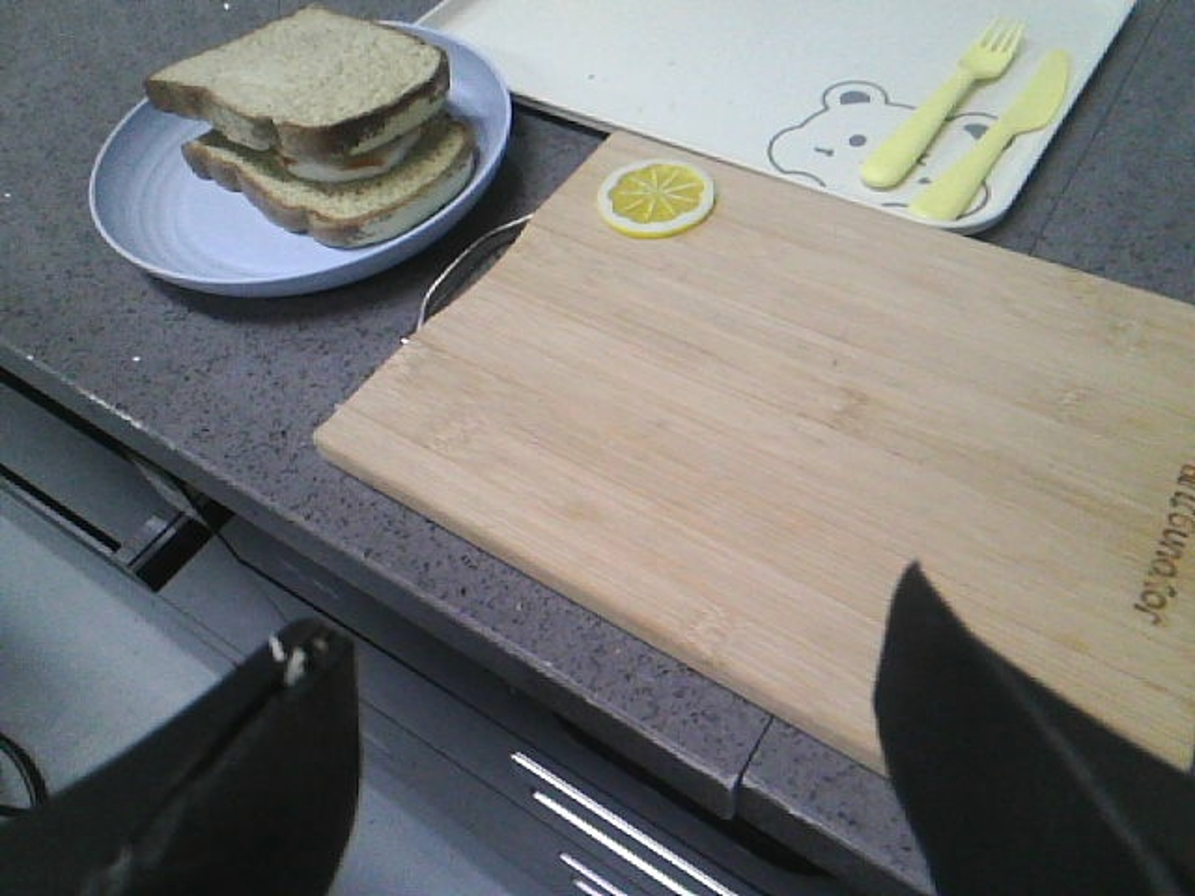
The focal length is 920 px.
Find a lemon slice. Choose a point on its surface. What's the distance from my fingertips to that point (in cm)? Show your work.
Where the fingertips would meet: pixel (615, 678), depth: about 11.7 cm
Lemon slice: pixel (654, 196), depth: about 45.5 cm
Forward = object depth - fingertip depth = 45.5 - 11.7 = 33.8 cm
Right of the fingertips: about 2.8 cm
Down from the fingertips: about -14.5 cm
Straight-line distance = sqrt(forward^2 + right^2 + down^2) = sqrt(33.8^2 + 2.8^2 + (-14.5)^2) = 36.9 cm
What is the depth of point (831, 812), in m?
0.294
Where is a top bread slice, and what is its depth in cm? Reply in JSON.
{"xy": [322, 84], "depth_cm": 46.9}
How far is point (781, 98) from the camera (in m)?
0.525
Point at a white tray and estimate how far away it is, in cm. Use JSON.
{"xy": [766, 84], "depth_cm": 53.4}
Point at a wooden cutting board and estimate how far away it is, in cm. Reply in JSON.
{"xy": [712, 430], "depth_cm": 36.9}
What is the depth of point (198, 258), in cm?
48.5
